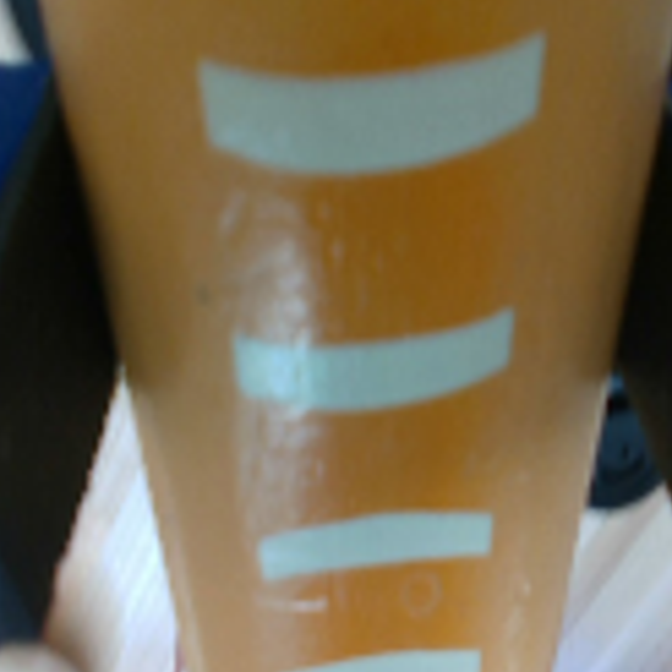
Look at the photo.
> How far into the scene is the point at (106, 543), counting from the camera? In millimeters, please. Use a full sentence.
The distance between the lens and the point at (106, 543) is 421 mm.
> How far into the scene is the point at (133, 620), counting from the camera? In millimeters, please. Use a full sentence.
The distance between the lens and the point at (133, 620) is 444 mm.
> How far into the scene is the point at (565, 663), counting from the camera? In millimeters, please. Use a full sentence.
The distance between the lens and the point at (565, 663) is 487 mm.
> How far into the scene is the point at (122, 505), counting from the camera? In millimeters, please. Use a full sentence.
The distance between the lens and the point at (122, 505) is 413 mm.
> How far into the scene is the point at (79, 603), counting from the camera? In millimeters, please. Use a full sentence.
The distance between the lens and the point at (79, 603) is 435 mm.
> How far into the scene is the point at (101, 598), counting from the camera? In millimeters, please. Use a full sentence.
The distance between the lens and the point at (101, 598) is 435 mm.
